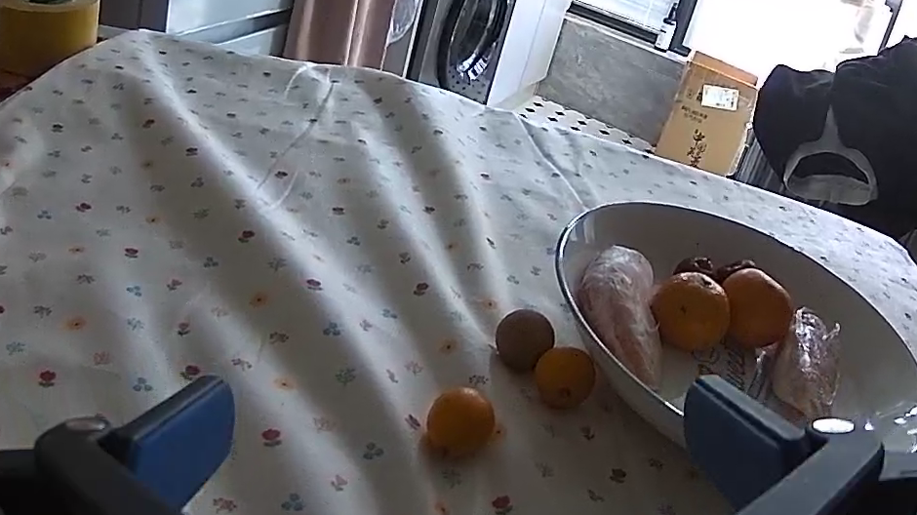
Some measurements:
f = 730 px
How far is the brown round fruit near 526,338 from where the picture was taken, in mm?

306

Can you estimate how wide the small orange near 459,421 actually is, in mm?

26

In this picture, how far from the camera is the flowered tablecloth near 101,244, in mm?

304

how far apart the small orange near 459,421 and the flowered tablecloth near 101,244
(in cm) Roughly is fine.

18

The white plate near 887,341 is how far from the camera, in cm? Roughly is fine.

35

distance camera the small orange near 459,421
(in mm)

251

